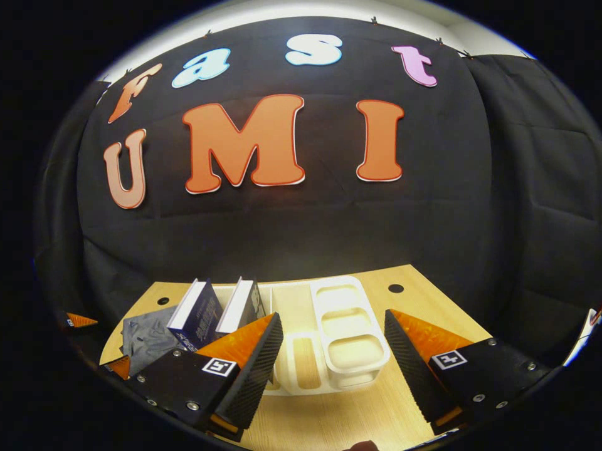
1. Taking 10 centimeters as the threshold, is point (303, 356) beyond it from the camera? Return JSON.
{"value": true}
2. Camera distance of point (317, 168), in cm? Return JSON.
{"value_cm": 56.5}
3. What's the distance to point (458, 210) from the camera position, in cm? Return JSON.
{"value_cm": 59.8}
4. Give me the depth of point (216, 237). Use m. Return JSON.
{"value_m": 0.651}
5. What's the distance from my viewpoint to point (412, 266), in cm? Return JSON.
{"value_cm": 65.3}
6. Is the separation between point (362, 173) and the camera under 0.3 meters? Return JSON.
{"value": false}
